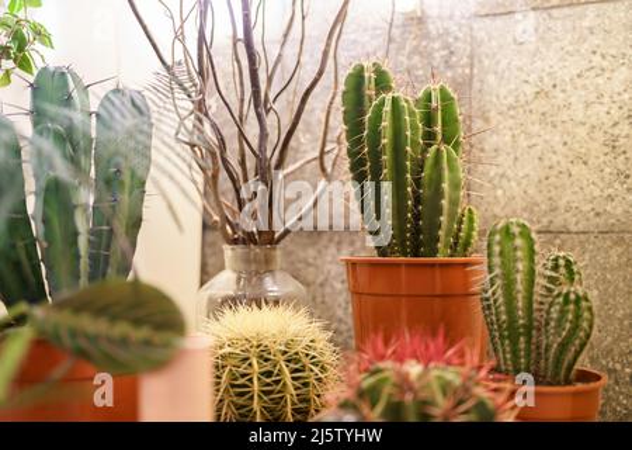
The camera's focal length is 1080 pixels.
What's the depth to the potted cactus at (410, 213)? 109.2cm
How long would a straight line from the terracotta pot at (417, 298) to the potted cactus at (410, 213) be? 9.0cm
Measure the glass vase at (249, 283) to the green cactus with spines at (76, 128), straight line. 30.9cm
